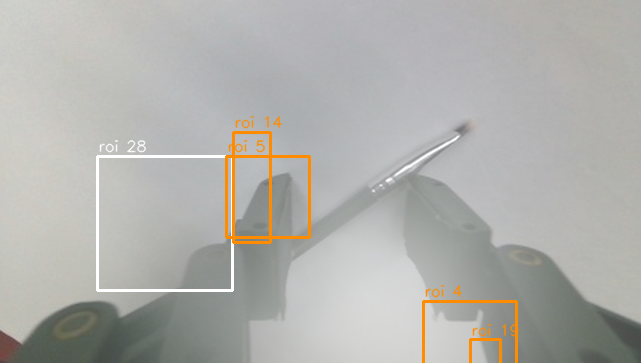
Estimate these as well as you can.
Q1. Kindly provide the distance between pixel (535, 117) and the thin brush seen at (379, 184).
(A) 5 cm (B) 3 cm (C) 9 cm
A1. (A) 5 cm

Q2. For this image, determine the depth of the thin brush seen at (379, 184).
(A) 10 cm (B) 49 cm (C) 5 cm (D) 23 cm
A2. (A) 10 cm

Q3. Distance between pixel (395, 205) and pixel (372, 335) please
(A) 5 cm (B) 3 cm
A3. (A) 5 cm

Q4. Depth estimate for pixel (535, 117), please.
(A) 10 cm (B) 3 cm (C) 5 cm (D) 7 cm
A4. (A) 10 cm

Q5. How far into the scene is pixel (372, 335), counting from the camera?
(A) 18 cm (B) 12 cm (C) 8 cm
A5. (B) 12 cm

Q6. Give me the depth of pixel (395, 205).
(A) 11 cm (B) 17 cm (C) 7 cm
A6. (A) 11 cm

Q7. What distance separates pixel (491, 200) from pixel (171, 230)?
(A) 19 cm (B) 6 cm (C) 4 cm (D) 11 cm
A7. (D) 11 cm

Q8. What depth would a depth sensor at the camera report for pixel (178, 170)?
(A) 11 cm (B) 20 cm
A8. (A) 11 cm

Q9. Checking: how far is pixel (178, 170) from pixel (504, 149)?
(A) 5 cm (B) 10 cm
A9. (B) 10 cm

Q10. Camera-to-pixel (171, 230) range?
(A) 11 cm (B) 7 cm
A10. (A) 11 cm

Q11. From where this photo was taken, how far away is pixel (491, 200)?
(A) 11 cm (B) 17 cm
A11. (A) 11 cm

